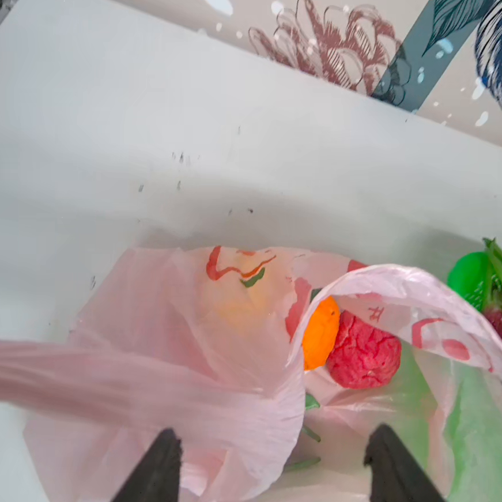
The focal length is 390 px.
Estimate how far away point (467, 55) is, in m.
0.586
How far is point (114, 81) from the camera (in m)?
0.471
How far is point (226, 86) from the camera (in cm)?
53.2
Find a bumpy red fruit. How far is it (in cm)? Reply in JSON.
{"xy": [362, 362], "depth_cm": 35.2}
